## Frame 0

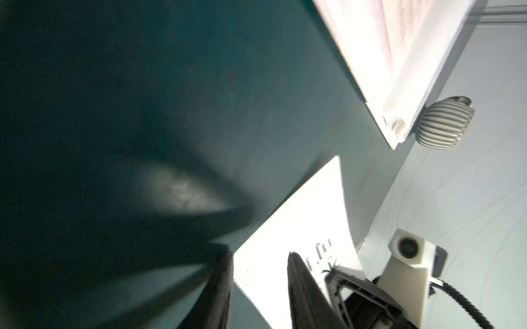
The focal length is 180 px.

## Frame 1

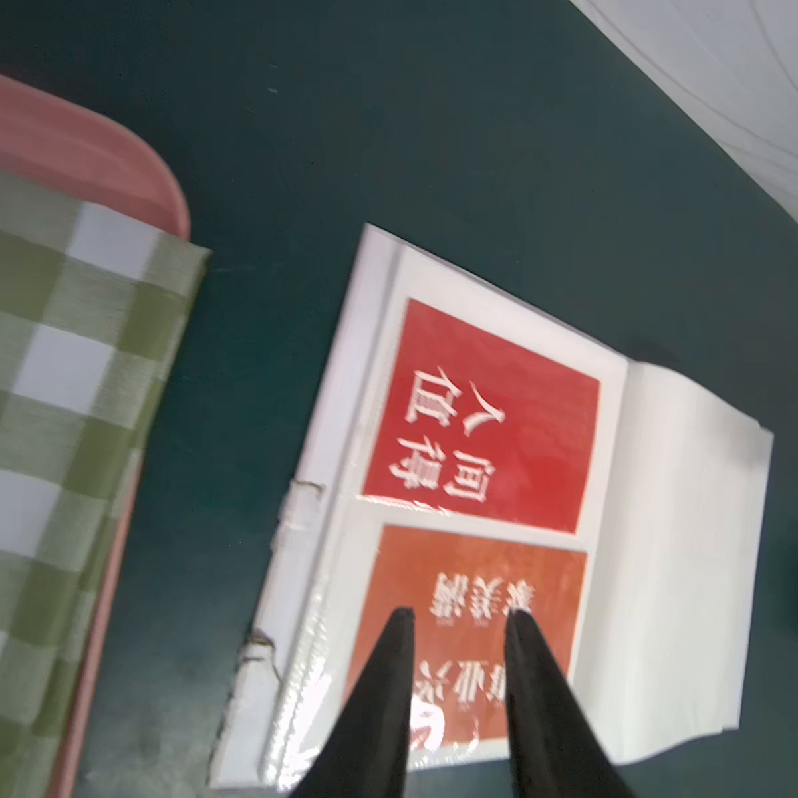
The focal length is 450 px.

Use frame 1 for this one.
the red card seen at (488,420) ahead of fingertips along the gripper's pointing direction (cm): 14.7
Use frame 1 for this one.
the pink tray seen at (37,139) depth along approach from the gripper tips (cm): 11.2
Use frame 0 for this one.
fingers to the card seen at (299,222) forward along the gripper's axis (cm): 4.2
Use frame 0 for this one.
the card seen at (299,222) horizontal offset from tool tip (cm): right by 2.9
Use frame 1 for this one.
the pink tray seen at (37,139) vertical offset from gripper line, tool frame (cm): up by 9.1
